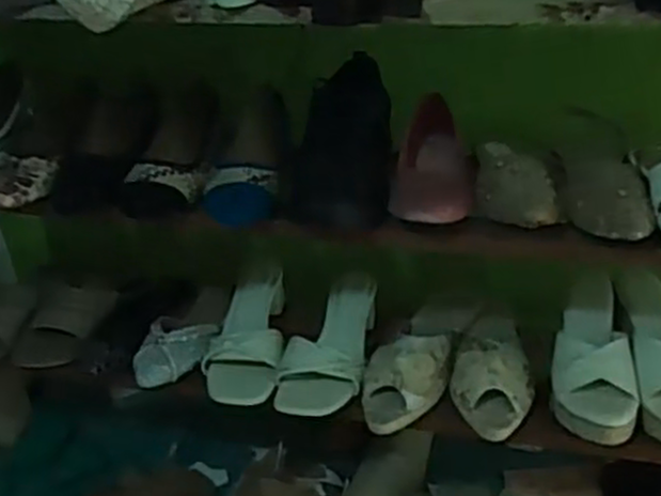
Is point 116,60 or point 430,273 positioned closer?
point 116,60

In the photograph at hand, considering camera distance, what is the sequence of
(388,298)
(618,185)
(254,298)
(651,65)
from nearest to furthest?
(618,185), (651,65), (254,298), (388,298)

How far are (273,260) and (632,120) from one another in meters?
0.475

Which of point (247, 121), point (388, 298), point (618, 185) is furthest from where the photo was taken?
point (388, 298)

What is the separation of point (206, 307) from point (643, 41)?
63.5cm

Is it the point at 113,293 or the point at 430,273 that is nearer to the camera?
the point at 113,293

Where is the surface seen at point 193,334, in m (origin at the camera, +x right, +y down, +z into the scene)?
(-0.168, 0.106, 1.011)

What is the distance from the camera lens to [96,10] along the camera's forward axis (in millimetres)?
688

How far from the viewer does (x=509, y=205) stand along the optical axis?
772 mm

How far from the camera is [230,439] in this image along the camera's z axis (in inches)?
48.70

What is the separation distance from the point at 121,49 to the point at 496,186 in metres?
0.596

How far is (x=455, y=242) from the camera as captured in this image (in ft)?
2.593

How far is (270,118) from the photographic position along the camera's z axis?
964mm

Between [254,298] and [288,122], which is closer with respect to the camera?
[288,122]

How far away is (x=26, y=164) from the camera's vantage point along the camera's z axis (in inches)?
33.87

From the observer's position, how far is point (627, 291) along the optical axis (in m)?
0.963

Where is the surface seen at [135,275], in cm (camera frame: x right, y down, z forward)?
(-26.1, 3.6, 109.6)

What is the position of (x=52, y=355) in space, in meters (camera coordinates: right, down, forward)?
(-0.358, 0.138, 1.053)

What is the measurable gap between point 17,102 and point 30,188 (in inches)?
8.07

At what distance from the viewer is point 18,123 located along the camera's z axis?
0.959 metres

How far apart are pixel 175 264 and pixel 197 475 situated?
312 millimetres

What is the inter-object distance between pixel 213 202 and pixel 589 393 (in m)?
0.435

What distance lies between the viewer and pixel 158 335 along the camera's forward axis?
3.272 feet
